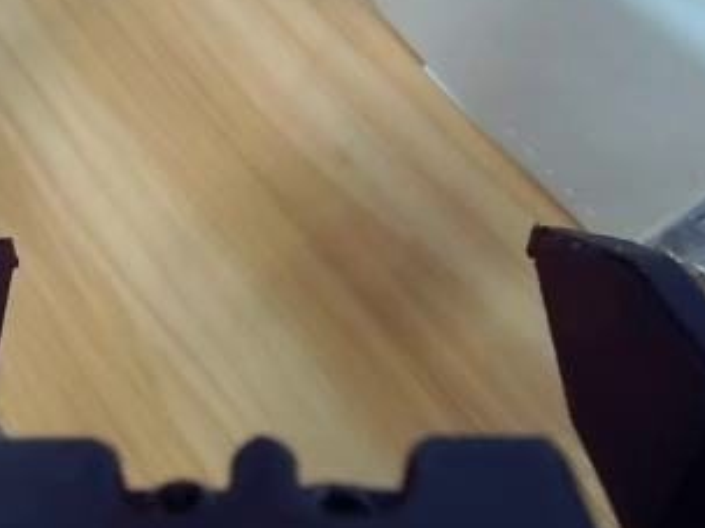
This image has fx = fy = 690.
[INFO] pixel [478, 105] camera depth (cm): 32.2
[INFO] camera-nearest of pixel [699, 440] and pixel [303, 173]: pixel [699, 440]
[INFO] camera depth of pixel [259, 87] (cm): 34.3
